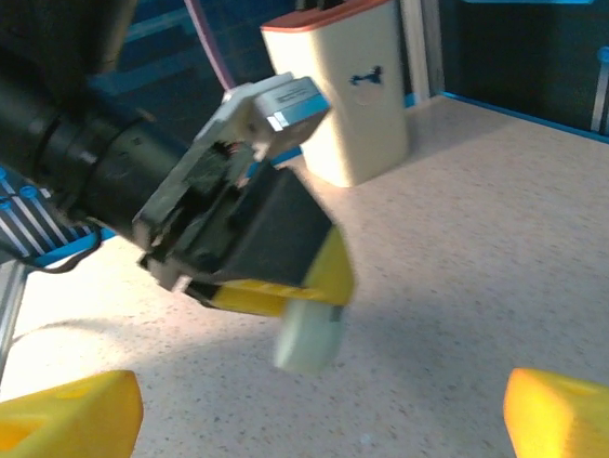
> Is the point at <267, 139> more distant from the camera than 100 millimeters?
Yes
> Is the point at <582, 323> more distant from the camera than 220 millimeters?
Yes
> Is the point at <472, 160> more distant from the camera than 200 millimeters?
Yes
